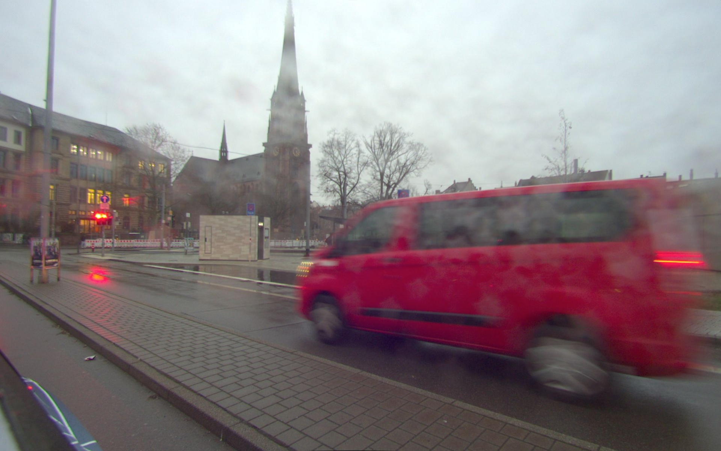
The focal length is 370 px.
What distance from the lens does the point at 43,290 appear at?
9332 millimetres

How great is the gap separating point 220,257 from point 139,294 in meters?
14.3

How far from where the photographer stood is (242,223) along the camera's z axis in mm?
23328

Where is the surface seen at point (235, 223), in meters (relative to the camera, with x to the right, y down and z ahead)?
(-7.47, -0.07, 23.38)

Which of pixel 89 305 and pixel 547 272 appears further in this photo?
pixel 89 305

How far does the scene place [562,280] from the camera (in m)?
3.36

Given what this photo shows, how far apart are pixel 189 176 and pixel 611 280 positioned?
71.3m

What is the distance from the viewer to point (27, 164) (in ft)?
210

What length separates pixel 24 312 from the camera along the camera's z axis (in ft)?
23.9

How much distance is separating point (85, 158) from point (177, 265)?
6903cm

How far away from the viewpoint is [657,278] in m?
2.99

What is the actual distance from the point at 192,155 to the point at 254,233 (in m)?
52.2

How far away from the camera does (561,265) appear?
3372mm

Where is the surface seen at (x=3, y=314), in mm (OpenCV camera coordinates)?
(-6621, 1656, 7068)

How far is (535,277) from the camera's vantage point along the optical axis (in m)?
3.47

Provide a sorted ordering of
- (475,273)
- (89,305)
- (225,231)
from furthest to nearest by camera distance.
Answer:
1. (225,231)
2. (89,305)
3. (475,273)

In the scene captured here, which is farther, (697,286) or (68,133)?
(68,133)

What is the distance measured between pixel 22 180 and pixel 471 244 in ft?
271

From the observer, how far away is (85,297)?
818 centimetres

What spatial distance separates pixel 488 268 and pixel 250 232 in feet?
57.1

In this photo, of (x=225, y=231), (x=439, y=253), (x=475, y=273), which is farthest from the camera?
(x=225, y=231)

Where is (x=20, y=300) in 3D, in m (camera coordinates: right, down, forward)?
(-7.75, 1.72, 8.68)
